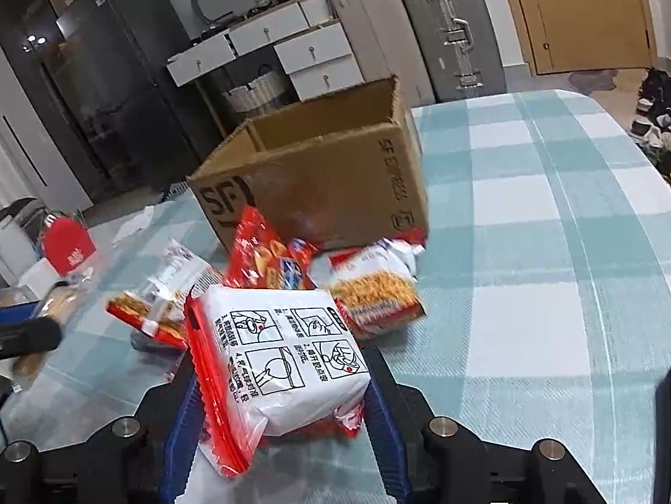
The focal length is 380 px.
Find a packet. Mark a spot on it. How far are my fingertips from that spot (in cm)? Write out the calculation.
Where the fingertips would meet: pixel (285, 367), depth ≈ 12.9 cm
Packet: pixel (277, 360), depth ≈ 9.7 cm
Ahead = object depth - fingertip depth = 9.7 - 12.9 = -3.2 cm
Right of the fingertips ≈ -0.2 cm
Down from the fingertips ≈ -1.1 cm
Distance = sqrt(ahead^2 + right^2 + down^2) = sqrt((-3.2)^2 + (-0.2)^2 + (-1.1)^2) = 3.4 cm
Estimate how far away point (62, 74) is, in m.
2.142
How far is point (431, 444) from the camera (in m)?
0.070
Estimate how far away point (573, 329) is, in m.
0.174
